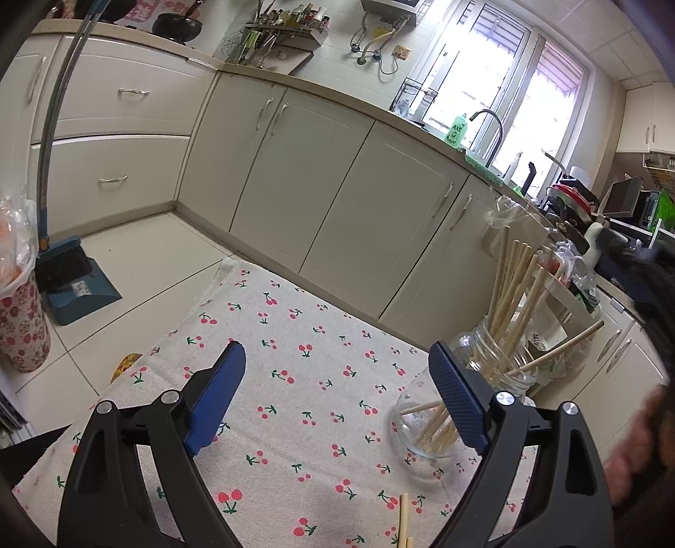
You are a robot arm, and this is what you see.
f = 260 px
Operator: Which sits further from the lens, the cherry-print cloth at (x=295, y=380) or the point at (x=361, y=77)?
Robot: The point at (x=361, y=77)
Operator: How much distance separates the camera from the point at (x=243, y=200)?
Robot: About 102.0 cm
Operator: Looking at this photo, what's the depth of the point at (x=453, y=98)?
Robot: About 119.8 cm
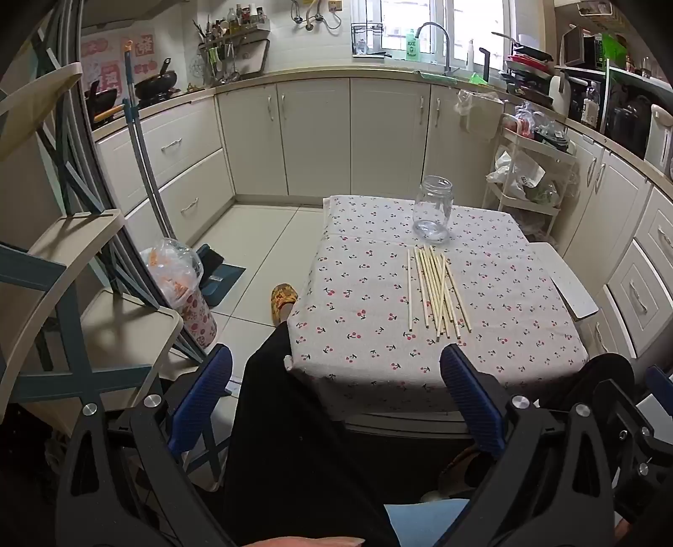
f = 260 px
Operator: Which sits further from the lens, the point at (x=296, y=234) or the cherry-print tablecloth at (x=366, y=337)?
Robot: The point at (x=296, y=234)
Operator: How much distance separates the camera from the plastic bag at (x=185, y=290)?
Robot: About 68.0 cm
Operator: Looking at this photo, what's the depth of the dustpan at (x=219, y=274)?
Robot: About 103.3 cm
